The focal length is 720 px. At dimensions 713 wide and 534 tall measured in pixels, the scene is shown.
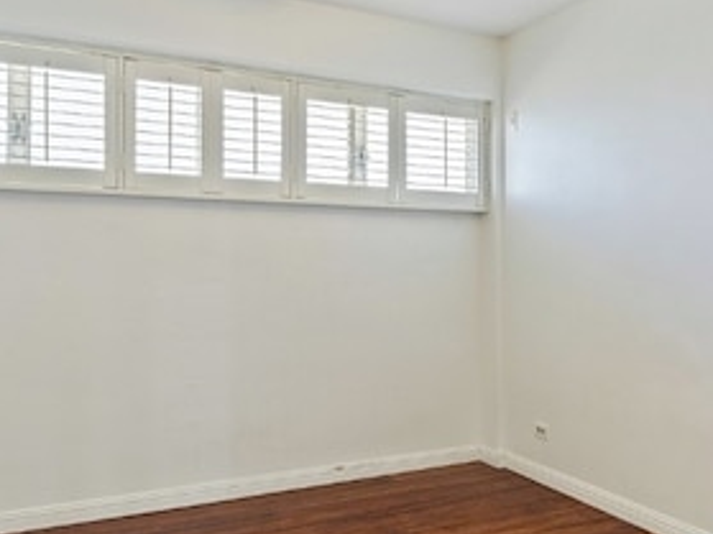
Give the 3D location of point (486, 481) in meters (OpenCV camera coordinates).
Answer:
(0.78, 1.26, 4.13)

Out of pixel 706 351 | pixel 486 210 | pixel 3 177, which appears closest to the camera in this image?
pixel 706 351

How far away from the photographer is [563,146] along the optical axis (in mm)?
3907

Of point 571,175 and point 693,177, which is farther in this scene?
point 571,175

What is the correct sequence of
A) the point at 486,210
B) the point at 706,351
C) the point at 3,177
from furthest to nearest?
the point at 486,210, the point at 3,177, the point at 706,351

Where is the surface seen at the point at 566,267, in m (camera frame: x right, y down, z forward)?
(1.18, 0.00, 3.88)

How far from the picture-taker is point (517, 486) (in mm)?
4012

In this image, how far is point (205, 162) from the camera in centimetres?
394

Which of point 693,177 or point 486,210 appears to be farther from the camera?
point 486,210

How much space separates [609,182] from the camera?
3.55m

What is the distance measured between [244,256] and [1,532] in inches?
66.9

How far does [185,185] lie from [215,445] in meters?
1.38

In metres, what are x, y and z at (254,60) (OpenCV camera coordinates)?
(-0.51, -1.10, 3.95)

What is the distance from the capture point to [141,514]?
3817mm

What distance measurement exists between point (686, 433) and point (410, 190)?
2148mm

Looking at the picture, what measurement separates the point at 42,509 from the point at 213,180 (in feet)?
5.88

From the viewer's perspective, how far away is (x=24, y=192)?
366 cm

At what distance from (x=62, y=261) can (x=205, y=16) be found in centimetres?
141

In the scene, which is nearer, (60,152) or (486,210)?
(60,152)

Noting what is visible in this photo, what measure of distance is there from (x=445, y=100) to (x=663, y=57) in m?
1.55

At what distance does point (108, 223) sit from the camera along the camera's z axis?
3.80m

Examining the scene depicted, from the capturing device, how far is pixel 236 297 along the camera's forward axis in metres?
4.02

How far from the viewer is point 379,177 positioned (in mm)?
4322
